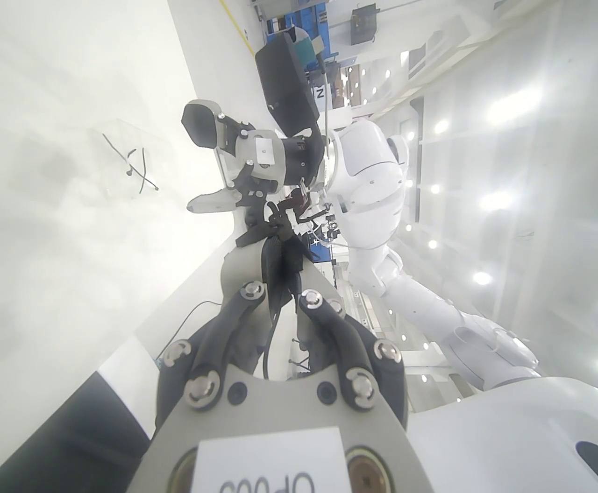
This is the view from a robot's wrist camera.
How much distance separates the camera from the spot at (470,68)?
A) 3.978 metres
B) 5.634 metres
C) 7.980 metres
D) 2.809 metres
A) 3.978 metres
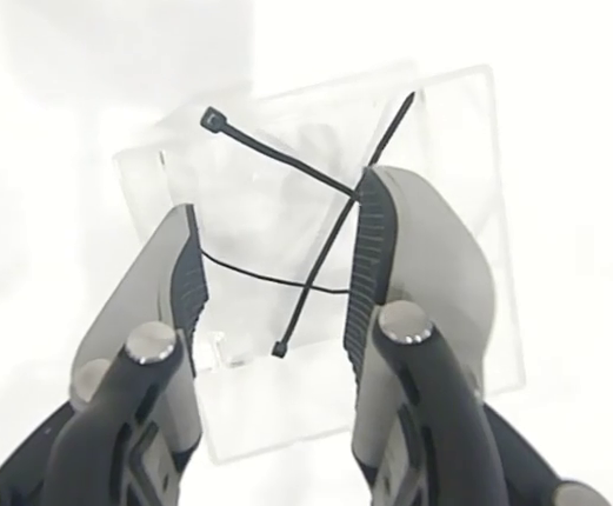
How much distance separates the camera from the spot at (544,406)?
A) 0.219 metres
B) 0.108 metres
A) 0.219 metres
